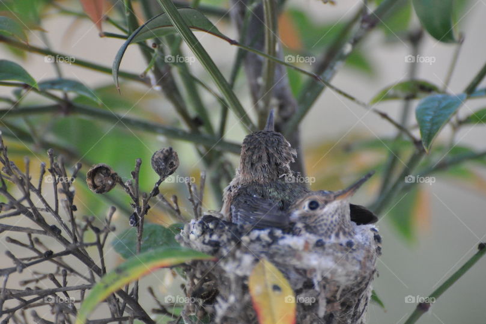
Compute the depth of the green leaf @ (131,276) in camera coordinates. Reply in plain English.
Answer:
Seen from the camera, the green leaf @ (131,276) lies at a depth of 17.2cm.
